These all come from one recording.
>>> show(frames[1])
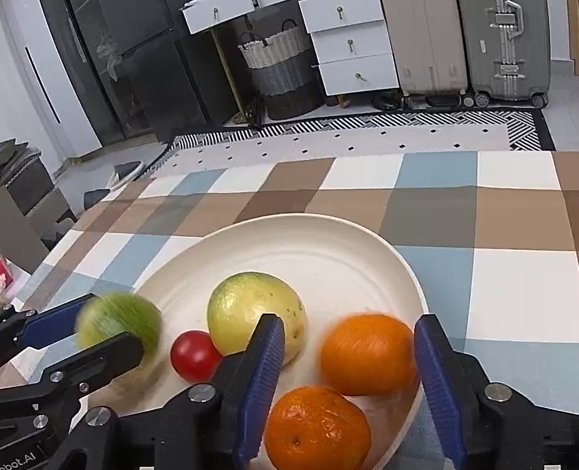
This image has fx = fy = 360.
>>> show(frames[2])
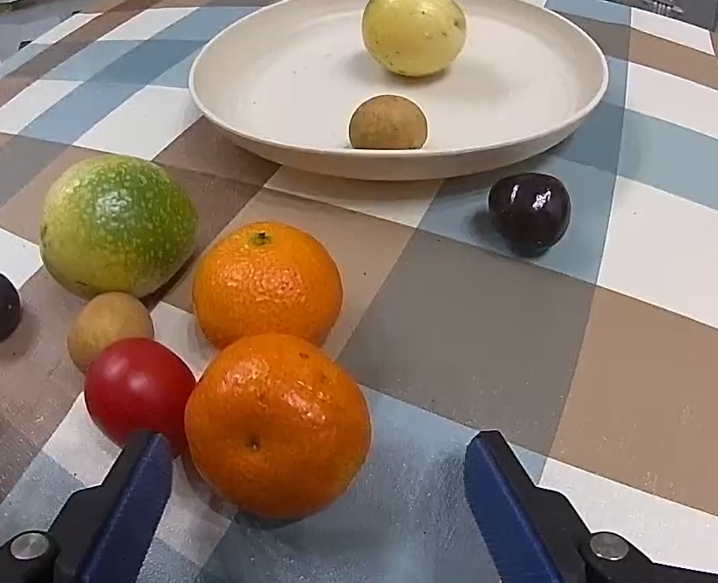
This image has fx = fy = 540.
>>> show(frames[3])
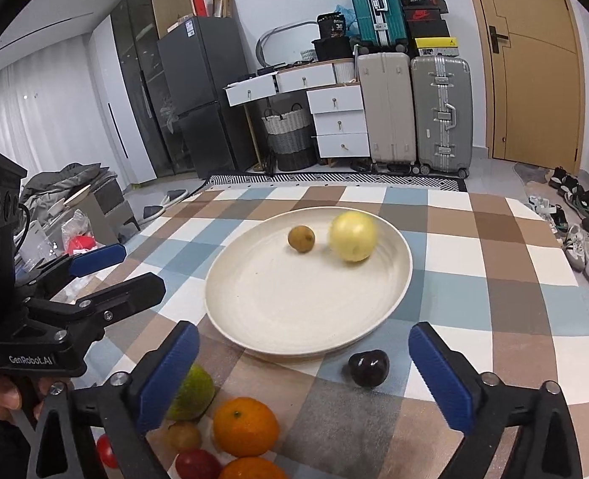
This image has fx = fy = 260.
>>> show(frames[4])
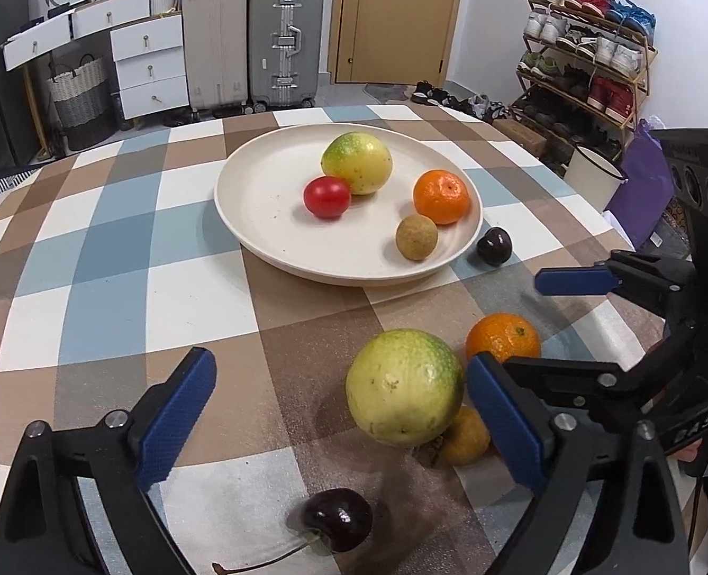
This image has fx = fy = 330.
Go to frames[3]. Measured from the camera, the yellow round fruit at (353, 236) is 234mm away.
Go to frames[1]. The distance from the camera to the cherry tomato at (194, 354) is 172mm.
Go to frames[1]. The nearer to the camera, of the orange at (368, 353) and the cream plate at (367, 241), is the orange.
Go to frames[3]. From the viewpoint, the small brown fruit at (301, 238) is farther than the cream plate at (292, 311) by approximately 55mm.
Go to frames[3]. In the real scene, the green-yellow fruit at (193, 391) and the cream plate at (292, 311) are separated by 110mm, point to point.
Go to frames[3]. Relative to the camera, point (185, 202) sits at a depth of 544mm.
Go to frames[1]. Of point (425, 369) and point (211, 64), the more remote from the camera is point (211, 64).
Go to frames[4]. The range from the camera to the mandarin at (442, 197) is 218mm.
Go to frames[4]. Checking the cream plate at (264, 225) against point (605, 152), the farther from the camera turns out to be point (605, 152).
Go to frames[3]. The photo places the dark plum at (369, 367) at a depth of 143mm.
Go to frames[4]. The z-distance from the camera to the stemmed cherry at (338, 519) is 98mm.
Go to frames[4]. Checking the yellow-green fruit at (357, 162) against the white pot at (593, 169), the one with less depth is the yellow-green fruit.
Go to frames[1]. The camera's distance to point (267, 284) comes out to 165mm.
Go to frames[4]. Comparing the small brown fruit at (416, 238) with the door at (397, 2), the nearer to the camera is the small brown fruit.
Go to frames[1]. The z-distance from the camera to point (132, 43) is 1813mm.
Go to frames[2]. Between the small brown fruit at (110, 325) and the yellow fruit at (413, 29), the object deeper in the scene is the yellow fruit.
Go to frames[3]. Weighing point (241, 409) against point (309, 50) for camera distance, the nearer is point (241, 409).
